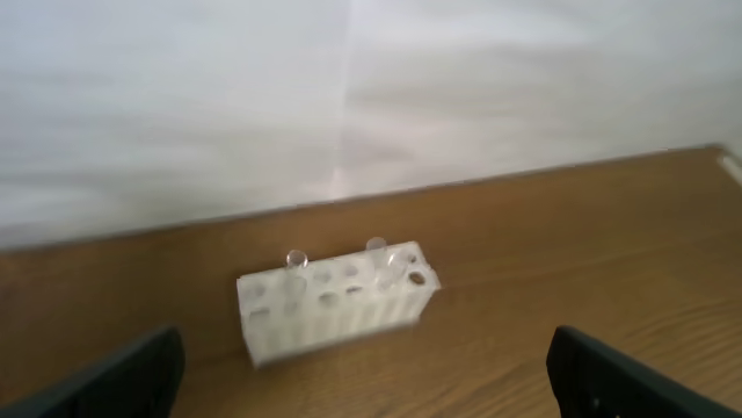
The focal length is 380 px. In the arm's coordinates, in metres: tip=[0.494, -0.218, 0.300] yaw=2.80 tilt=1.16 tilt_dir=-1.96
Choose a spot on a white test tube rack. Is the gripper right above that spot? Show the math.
White test tube rack: at (337, 304)
Spot straight below the gripper: below the picture
Gap right in the picture: about -0.002 m
Gap up in the picture: about 0.115 m
Picture right, in the arm's axes = (cos(yaw), sin(yaw)) = (cos(2.80), sin(2.80)) = (-0.942, 0.335)
Picture up, in the arm's axes = (-sin(yaw), cos(yaw)) = (-0.335, -0.942)
Move = gap right * picture right + gap up * picture up = -0.002 * (-0.942, 0.335) + 0.115 * (-0.335, -0.942) = (-0.037, -0.109) m
Target = tip + move = (0.494, -0.218) + (-0.037, -0.109) = (0.457, -0.327) m
Length of the move = sqrt((-0.037)^2 + (-0.109)^2) = 0.115 m
Lined up (within 0.02 m)? 0.115 >= 0.02, so no
